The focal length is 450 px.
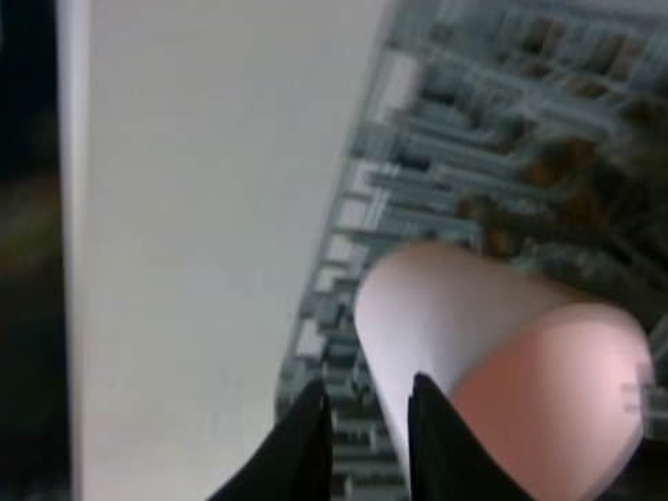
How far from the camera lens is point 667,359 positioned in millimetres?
187

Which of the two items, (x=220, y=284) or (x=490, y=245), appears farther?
(x=220, y=284)

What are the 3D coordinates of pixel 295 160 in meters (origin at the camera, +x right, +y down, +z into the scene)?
(-0.046, -0.111, 0.565)

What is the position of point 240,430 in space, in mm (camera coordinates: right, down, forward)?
(-172, 332, 843)

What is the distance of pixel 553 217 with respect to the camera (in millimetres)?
262

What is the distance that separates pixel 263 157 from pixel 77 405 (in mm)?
526

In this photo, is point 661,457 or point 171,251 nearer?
point 661,457

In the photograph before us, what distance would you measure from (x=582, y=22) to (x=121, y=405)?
80.9 centimetres

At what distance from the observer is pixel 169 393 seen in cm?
76.1

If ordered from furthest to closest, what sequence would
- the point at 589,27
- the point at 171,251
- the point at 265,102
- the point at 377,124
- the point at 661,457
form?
the point at 171,251 > the point at 265,102 > the point at 377,124 > the point at 589,27 > the point at 661,457

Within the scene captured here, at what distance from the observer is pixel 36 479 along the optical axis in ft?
3.369

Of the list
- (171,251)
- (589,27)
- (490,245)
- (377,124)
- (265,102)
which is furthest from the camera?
(171,251)

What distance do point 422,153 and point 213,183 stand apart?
280 mm

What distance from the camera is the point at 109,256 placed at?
0.606 metres

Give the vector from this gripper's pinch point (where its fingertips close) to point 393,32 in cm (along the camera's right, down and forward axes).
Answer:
(4.2, -20.7, 26.0)

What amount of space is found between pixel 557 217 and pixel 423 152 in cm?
16.8

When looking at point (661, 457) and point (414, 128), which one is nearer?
point (661, 457)

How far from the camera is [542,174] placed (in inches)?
10.96

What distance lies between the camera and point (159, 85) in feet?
1.631

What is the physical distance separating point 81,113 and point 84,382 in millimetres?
430

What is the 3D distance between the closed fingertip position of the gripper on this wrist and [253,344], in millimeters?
655

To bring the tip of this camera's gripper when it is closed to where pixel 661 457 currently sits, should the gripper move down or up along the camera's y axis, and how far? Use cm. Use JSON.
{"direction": "down", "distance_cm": 5.4}

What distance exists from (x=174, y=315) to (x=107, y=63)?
34.8 centimetres

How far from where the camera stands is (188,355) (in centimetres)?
72.0

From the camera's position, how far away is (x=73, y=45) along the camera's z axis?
0.465 meters

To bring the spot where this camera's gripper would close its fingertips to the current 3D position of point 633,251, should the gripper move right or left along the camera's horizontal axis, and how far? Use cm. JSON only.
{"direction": "right", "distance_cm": 14.0}

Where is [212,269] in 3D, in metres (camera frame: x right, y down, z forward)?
(-0.167, 0.026, 0.637)
